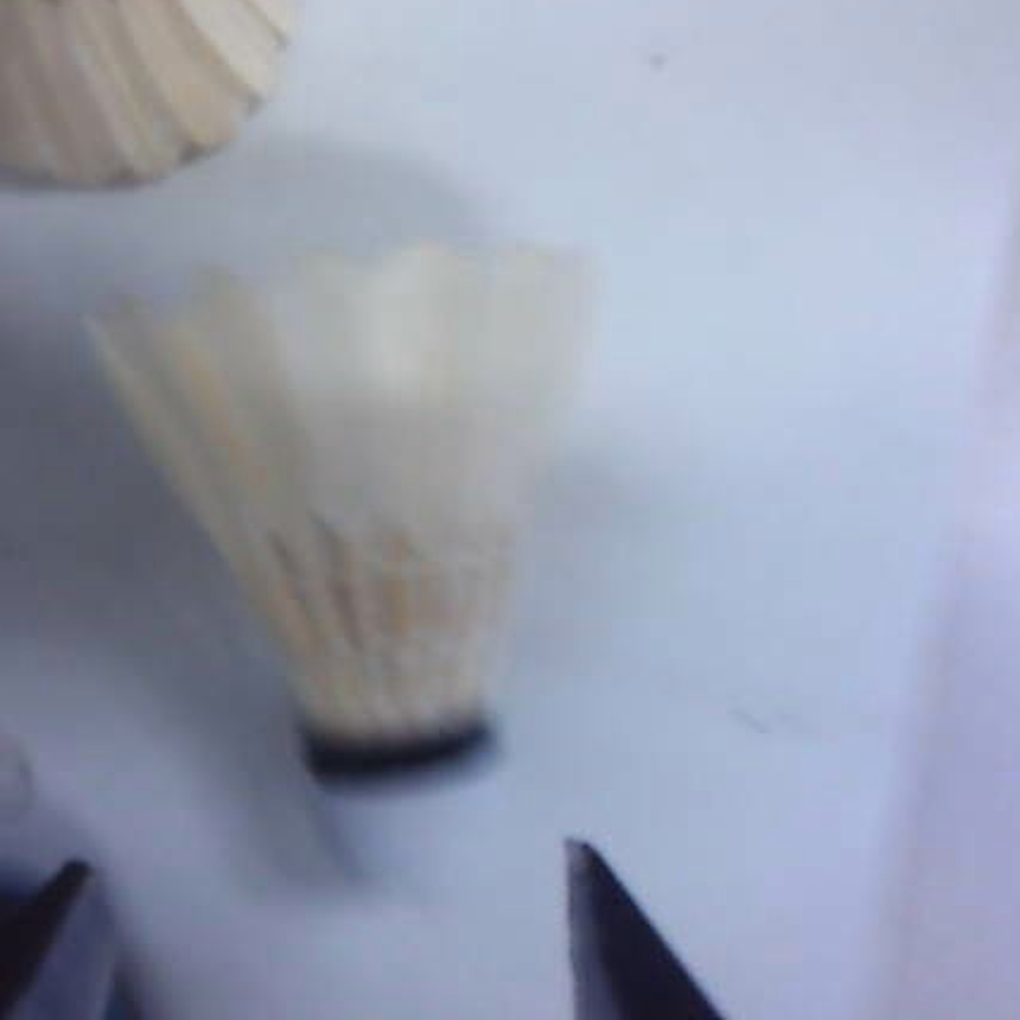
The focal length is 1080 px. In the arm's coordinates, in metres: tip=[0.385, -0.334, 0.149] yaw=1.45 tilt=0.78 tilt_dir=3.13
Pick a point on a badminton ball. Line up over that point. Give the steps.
Badminton ball: at (111, 10)
Going straight down, the gripper lands at: (421, 829)
Error right in the picture ≈ -0.042 m
Error up in the picture ≈ 0.109 m
Picture right, in the arm's axes = (cos(yaw), sin(yaw)) = (cos(1.45), sin(1.45)) = (0.121, 0.993)
Picture up, in the arm's axes = (-sin(yaw), cos(yaw)) = (-0.993, 0.121)
Move = error right * picture right + error up * picture up = -0.042 * (0.121, 0.993) + 0.109 * (-0.993, 0.121) = (-0.113, -0.029) m
New position = tip + move = (0.385, -0.334) + (-0.113, -0.029) = (0.272, -0.363) m
Distance to move = sqrt((-0.113)^2 + (-0.029)^2) = 0.117 m
Already lined up (within 0.02 m)? 0.117 >= 0.02, so no
